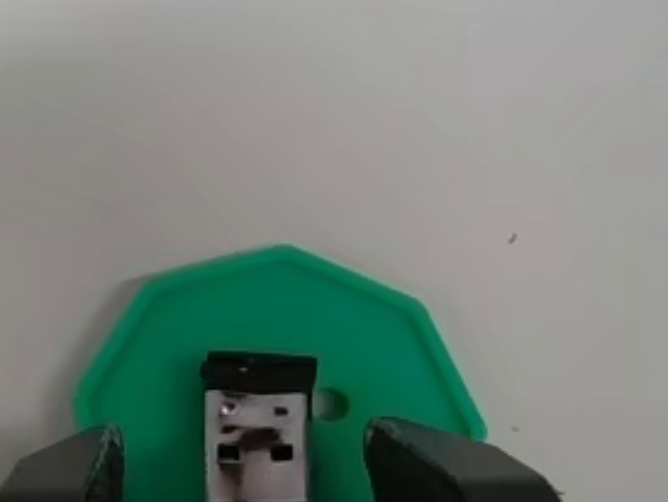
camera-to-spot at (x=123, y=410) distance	12 cm.
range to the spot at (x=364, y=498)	11 cm.
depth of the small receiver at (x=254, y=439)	11 cm.
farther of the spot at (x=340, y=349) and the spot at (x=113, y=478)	The spot at (x=340, y=349).
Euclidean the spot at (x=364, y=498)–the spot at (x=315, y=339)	2 cm.
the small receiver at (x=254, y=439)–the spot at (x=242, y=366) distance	1 cm.
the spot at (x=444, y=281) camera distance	14 cm.
